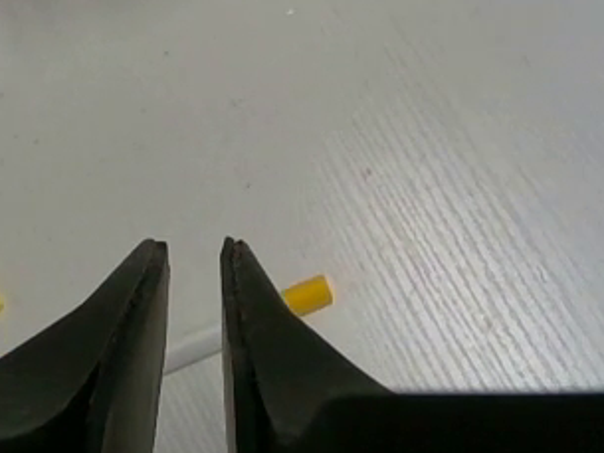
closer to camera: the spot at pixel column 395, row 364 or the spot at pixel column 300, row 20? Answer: the spot at pixel column 395, row 364
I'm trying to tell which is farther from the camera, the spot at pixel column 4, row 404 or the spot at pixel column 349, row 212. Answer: the spot at pixel column 349, row 212
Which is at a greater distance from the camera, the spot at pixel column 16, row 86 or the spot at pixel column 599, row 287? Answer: the spot at pixel column 16, row 86
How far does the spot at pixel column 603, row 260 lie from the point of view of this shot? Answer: about 326 mm
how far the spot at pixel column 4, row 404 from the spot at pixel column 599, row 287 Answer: about 290 mm
